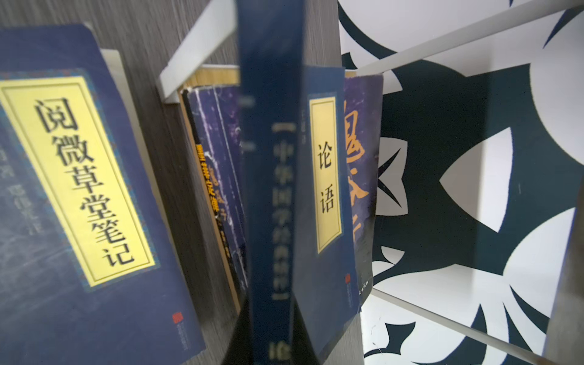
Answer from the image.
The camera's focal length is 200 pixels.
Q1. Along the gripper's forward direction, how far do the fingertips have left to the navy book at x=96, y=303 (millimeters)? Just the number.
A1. 10

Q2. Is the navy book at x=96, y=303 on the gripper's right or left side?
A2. left

